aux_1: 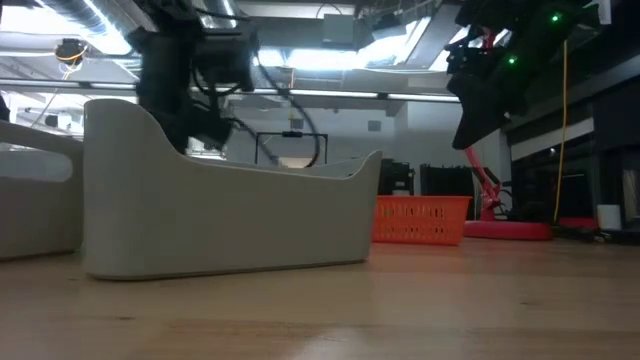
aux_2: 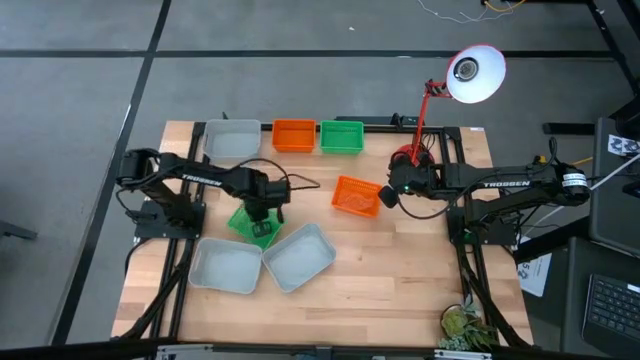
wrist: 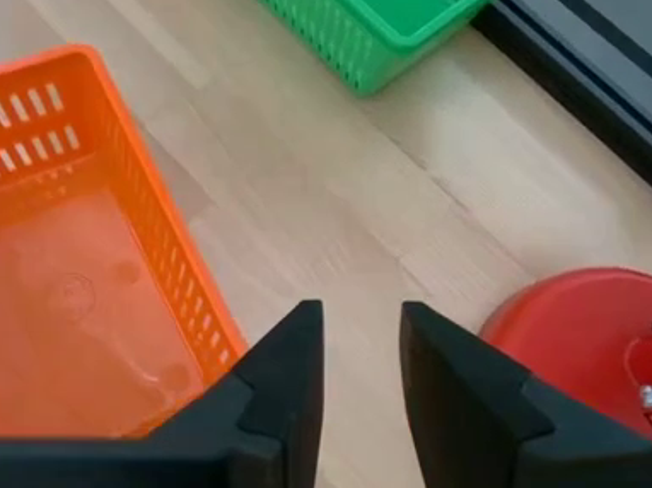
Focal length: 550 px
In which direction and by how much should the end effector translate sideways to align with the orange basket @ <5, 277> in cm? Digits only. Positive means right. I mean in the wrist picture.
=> -14
